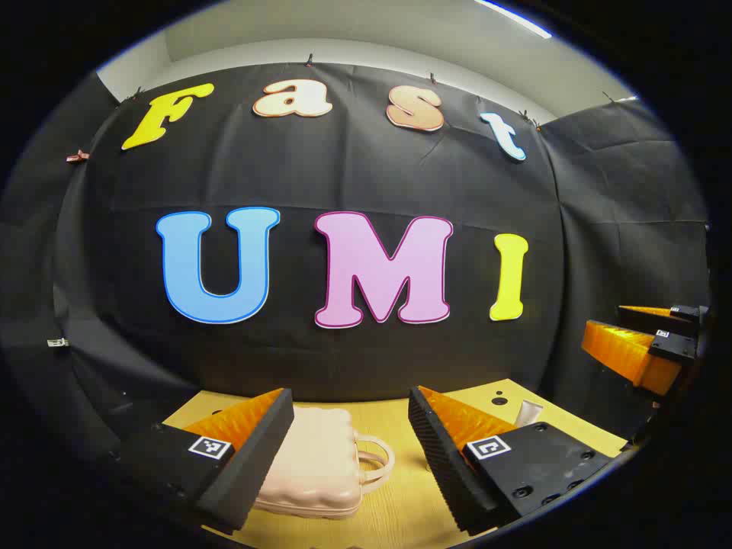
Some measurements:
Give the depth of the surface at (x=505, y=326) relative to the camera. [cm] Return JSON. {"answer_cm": 71.7}
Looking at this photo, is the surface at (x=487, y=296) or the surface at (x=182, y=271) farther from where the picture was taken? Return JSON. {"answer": "surface at (x=487, y=296)"}
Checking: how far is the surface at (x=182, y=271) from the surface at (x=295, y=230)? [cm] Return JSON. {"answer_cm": 31.8}
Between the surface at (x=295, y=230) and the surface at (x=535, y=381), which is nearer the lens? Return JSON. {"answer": "surface at (x=295, y=230)"}
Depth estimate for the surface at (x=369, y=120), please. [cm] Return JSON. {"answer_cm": 60.1}
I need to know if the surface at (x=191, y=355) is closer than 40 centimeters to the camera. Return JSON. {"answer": false}
